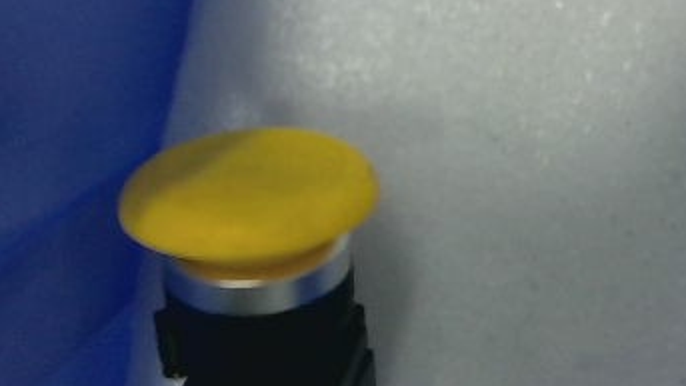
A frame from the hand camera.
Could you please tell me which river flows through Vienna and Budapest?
The Danube
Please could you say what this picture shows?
The picture shows a close view of a yellow mushroom-shaped push button on a black body, against a pale grey surface with blue material on the left.
Could you tell me whether the yellow button at pixel (249, 197) would fit into a gap 0.064m wide?
Yes
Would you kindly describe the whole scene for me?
A yellow, mushroom-shaped push button with a silver-coloured ring and a black body is in the foreground. Smooth blue material fills the left side, and a pale grey surface with a few shiny specks covers the rest of the background. The image is somewhat blurry.
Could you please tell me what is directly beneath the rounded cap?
A silver-coloured ring
